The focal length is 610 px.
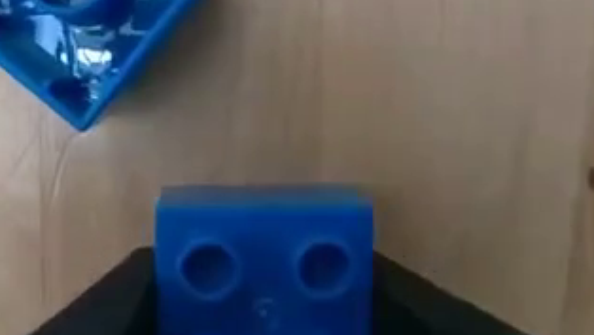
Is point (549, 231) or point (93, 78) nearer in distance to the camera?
point (93, 78)

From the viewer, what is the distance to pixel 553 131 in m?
0.111

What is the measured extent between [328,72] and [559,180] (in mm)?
44

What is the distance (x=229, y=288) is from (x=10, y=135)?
45mm

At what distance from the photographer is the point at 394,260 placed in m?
0.111

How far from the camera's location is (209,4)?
0.098 meters

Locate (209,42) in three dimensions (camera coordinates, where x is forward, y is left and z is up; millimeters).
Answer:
(99, 14, 20)

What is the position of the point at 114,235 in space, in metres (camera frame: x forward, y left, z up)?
(0.102, 0.032, -0.012)

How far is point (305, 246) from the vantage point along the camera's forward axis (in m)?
0.089

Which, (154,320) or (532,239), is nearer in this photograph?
(154,320)

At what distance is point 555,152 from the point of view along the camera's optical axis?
111 mm

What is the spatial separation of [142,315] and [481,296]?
6.2cm

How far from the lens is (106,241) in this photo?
0.102 metres

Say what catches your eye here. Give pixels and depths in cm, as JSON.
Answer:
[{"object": "small blue block", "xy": [265, 298], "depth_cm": 8.9}]

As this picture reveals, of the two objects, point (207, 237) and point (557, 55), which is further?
point (557, 55)

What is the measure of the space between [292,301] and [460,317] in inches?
0.90

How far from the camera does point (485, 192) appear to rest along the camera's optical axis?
0.111 m

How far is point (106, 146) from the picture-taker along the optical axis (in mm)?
99
